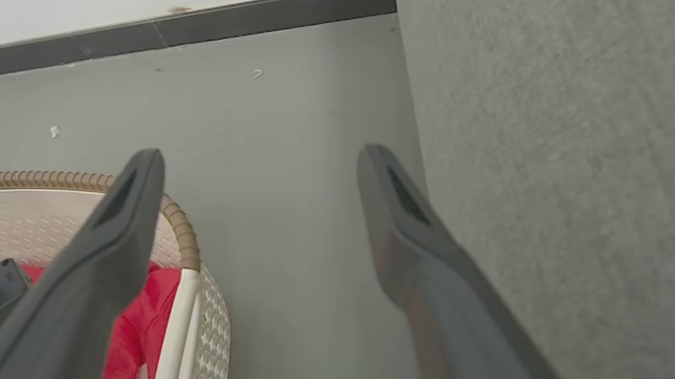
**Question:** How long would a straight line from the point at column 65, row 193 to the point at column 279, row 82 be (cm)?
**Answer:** about 26.1 centimeters

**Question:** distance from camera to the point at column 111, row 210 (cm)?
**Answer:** about 8.3 centimeters

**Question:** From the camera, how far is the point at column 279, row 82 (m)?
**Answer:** about 0.501 meters

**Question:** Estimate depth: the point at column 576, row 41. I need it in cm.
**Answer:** about 11.8 centimeters

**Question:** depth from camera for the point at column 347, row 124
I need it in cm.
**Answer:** about 47.1 centimeters

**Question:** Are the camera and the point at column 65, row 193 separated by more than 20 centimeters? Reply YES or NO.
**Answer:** YES

